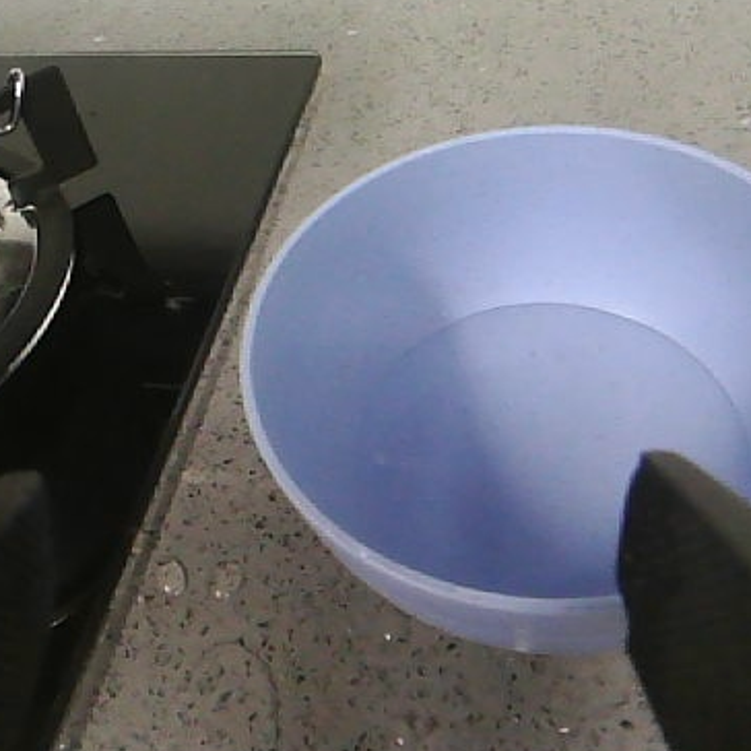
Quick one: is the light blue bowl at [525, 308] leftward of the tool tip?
no
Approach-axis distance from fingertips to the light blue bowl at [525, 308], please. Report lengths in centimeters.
Around 19.6 cm forward.
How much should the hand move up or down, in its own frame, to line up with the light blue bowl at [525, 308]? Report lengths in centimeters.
Move the gripper 5.6 cm down.
